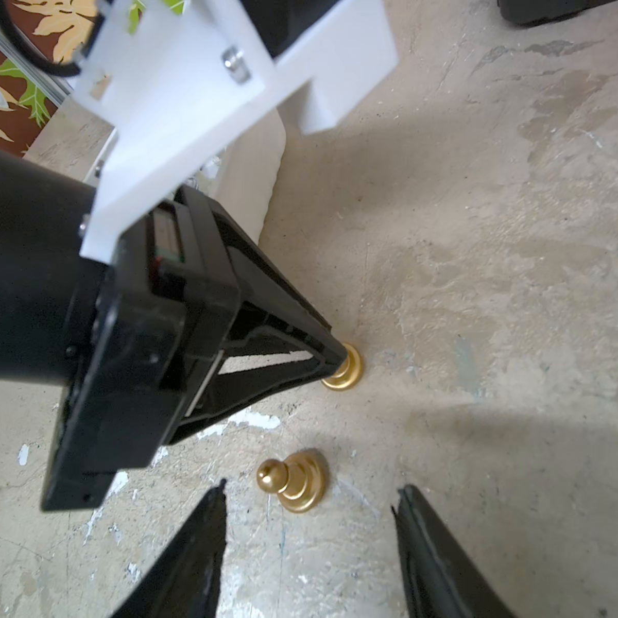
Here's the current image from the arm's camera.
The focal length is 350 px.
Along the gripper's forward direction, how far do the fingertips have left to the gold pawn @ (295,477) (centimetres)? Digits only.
5.0

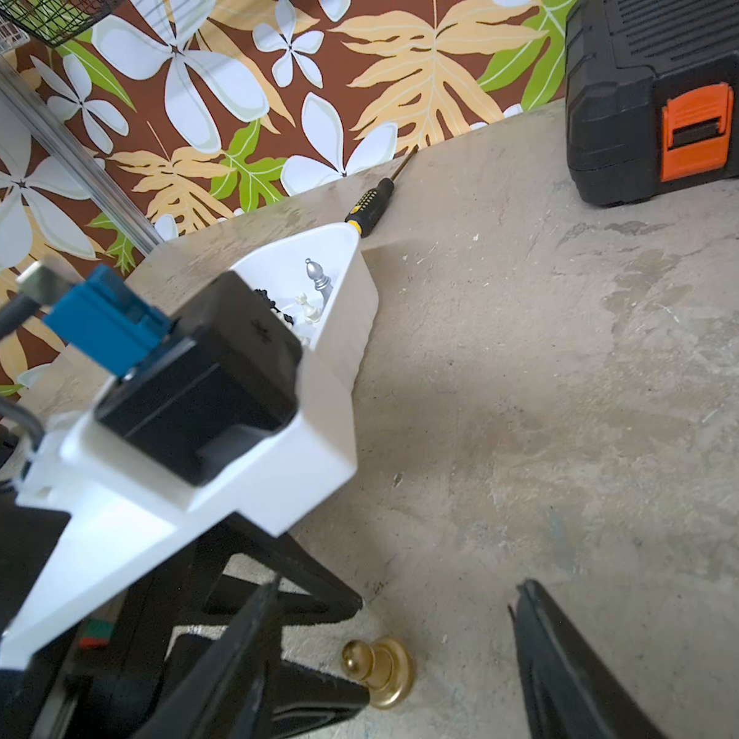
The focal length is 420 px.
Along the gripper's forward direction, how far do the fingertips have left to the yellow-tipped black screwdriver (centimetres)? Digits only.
42.0

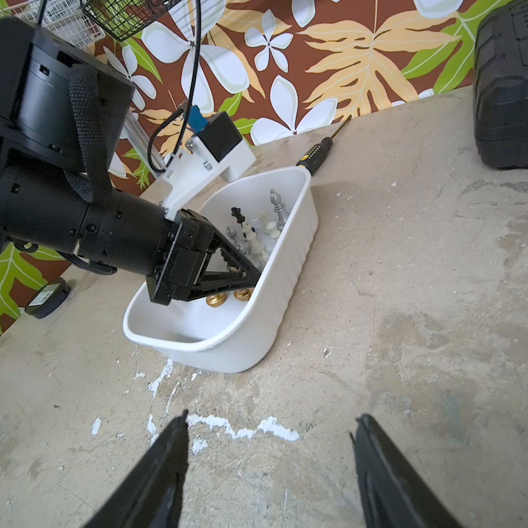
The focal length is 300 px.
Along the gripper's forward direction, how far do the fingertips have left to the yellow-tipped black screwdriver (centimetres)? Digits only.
42.3

